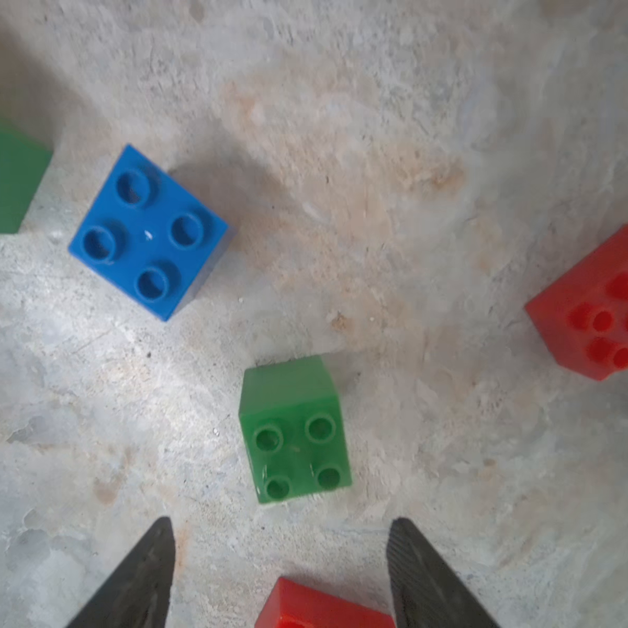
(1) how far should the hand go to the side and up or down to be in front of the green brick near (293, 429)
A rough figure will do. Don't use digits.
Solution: right: zero centimetres, up: one centimetre
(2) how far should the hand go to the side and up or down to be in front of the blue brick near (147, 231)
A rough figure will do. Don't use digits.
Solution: left: four centimetres, up: seven centimetres
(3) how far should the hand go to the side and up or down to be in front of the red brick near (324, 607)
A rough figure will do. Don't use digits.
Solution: right: two centimetres, down: ten centimetres
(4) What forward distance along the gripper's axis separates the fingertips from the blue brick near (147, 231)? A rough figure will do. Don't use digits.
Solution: three centimetres
